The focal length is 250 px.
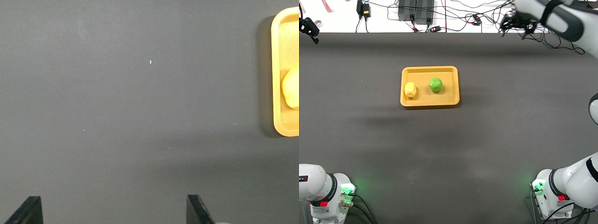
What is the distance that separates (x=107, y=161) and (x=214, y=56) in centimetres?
33.9

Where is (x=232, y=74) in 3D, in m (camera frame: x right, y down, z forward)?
(0.180, -0.081, 0.556)

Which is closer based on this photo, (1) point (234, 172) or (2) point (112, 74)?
(2) point (112, 74)

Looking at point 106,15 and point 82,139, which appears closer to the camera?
point 106,15

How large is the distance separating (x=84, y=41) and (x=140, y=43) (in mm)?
123

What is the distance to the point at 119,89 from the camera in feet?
1.823

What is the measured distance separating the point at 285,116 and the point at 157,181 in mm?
321

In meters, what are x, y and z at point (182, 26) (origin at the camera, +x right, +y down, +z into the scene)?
(0.070, -0.182, 0.538)

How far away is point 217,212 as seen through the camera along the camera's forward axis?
1.991 ft

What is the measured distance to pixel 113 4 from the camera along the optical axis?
52.7cm

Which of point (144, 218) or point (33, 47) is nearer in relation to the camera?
point (33, 47)

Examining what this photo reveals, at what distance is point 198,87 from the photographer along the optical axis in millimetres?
559

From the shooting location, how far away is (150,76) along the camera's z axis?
1.814 ft

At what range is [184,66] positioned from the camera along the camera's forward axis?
55.1 cm

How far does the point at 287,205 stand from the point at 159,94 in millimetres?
406

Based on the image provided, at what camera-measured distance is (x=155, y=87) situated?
557mm

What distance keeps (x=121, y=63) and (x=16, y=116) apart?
0.278 meters

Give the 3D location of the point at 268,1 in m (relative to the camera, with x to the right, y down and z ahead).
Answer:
(0.245, -0.228, 0.534)

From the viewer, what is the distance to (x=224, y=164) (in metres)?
0.588

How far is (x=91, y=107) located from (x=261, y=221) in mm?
491

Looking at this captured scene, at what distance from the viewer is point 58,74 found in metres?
0.547
